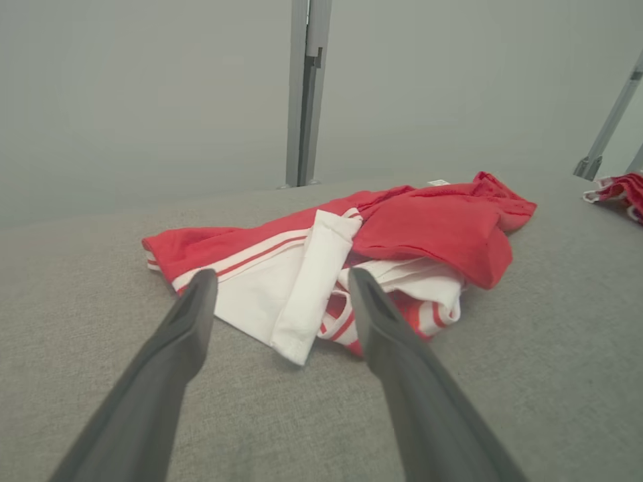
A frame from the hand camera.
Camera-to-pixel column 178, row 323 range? 0.077 m or so.
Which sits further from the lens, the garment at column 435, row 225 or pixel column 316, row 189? Pixel column 316, row 189, by depth.
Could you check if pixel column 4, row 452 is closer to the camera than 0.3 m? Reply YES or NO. YES.
